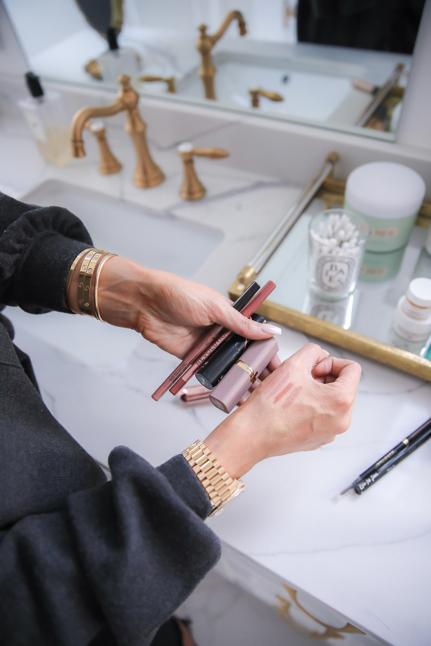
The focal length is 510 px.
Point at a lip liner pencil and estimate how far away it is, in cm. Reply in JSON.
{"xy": [201, 345], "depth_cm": 43.9}
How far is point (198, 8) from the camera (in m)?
0.67
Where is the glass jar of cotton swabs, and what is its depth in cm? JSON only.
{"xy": [336, 252], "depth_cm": 50.0}
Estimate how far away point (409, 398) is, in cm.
47.0
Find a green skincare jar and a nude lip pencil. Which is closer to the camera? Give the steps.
Green skincare jar: pixel (386, 202), depth ≈ 51.9 cm
Nude lip pencil: pixel (221, 337), depth ≈ 43.9 cm
Comparison: 43.9 < 51.9
Answer: nude lip pencil
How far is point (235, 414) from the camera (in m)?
0.41
